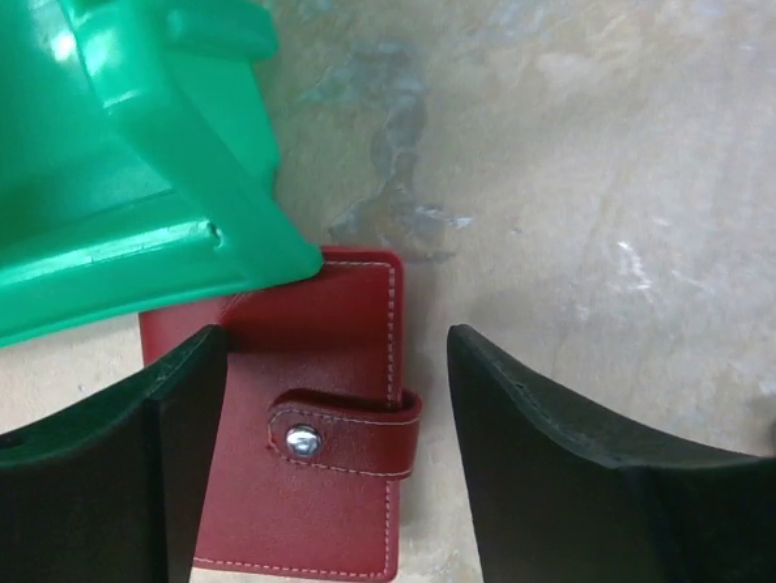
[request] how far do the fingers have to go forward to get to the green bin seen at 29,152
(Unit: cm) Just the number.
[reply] 5.0
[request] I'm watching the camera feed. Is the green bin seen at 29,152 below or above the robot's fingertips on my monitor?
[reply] above
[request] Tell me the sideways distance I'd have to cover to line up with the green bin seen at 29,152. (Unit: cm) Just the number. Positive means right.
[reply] -9.0
